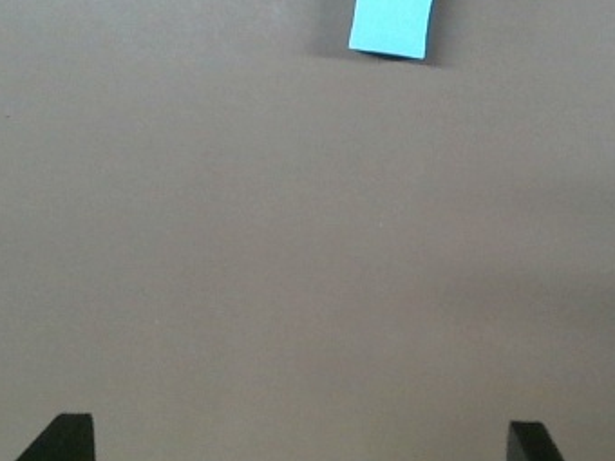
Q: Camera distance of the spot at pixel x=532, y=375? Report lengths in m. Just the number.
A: 0.646
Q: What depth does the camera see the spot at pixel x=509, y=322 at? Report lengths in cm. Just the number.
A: 63.7
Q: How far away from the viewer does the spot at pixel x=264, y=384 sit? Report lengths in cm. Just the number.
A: 68.0
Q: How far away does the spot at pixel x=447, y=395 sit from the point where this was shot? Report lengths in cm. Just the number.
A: 66.1
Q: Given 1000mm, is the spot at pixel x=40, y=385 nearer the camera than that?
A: Yes
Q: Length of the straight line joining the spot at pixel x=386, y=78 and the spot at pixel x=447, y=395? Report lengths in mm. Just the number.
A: 299
